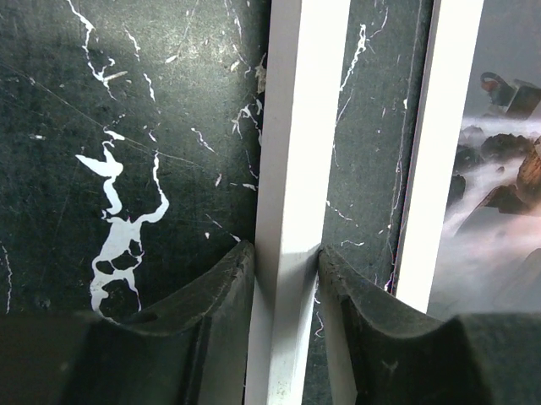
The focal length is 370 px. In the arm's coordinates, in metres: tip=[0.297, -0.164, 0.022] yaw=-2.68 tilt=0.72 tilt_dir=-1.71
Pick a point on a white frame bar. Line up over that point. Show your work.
White frame bar: at (308, 21)
Going straight down, the gripper lands at: (285, 249)
Error right in the picture ~ 0.003 m
Error up in the picture ~ 0.083 m
Picture right, in the arm's axes = (cos(yaw), sin(yaw)) = (cos(-2.68), sin(-2.68)) = (-0.895, -0.445)
Picture up, in the arm's axes = (-sin(yaw), cos(yaw)) = (0.445, -0.895)
Move = error right * picture right + error up * picture up = 0.003 * (-0.895, -0.445) + 0.083 * (0.445, -0.895) = (0.034, -0.076) m
Target = tip + move = (0.297, -0.164) + (0.034, -0.076) = (0.331, -0.240) m
Distance to move = sqrt(0.034**2 + (-0.076)**2) = 0.083 m
Lined up to begin with (within 0.02 m)? 0.083 >= 0.02, so no
